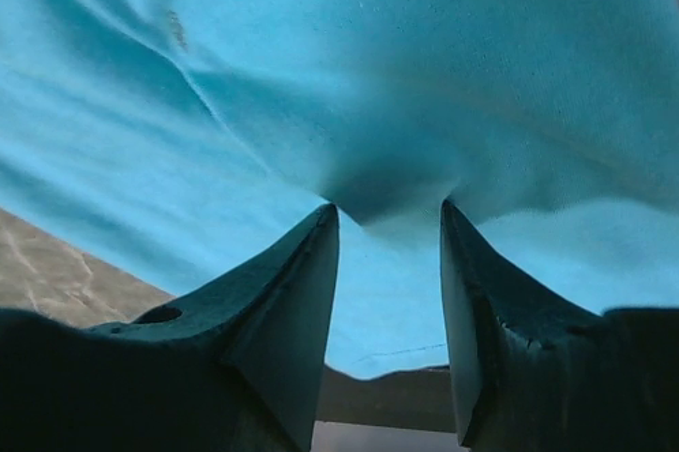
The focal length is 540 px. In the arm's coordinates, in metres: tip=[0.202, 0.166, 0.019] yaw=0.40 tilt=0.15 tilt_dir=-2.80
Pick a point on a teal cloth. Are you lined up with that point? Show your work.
Teal cloth: at (229, 30)
Going straight down, the gripper lands at: (390, 202)
Error right in the image ≈ -0.033 m
Error up in the image ≈ 0.056 m
Image right, in the arm's axes = (cos(yaw), sin(yaw)) = (cos(0.40), sin(0.40)) = (0.921, 0.389)
Image up, in the arm's axes = (-sin(yaw), cos(yaw)) = (-0.389, 0.921)
Move = error right × image right + error up × image up = -0.033 × (0.921, 0.389) + 0.056 × (-0.389, 0.921) = (-0.052, 0.039) m
New position = tip + move = (0.202, 0.166) + (-0.052, 0.039) = (0.150, 0.205) m
Length of the move = √((-0.052)² + 0.039²) = 0.065 m
Lined up (within 0.02 m)? 0.065 ≥ 0.02, so no
